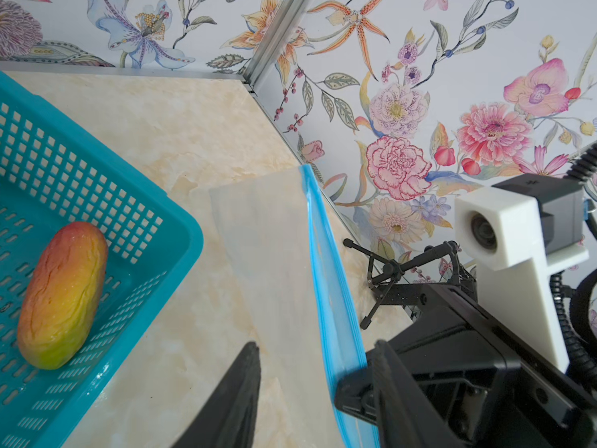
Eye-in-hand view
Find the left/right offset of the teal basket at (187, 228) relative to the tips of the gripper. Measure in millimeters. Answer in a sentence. In the left-right direction, the teal basket at (187, 228) is displaced from the claw by 132 millimeters left.
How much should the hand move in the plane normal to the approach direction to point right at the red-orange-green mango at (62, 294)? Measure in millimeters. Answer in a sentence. In the gripper's own frame, pointing the fingers straight at the red-orange-green mango at (62, 294) calls for a shift of 217 millimeters left and 79 millimeters down.
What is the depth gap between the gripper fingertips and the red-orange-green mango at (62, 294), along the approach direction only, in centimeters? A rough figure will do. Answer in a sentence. The approach depth from the fingertips to the red-orange-green mango at (62, 294) is about 11 centimeters.
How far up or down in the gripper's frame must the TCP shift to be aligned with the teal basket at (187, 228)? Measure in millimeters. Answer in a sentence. The TCP, moving up or down in the gripper's frame to center on the teal basket at (187, 228), needs to go 55 millimeters down.
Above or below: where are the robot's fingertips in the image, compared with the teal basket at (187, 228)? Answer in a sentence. The robot's fingertips appear below the teal basket at (187, 228) in the image.
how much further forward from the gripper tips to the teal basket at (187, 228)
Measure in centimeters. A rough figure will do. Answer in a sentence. Moving straight along its axis, the tool tip reaches the level of the teal basket at (187, 228) after 17 centimeters.
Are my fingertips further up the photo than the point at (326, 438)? Yes.
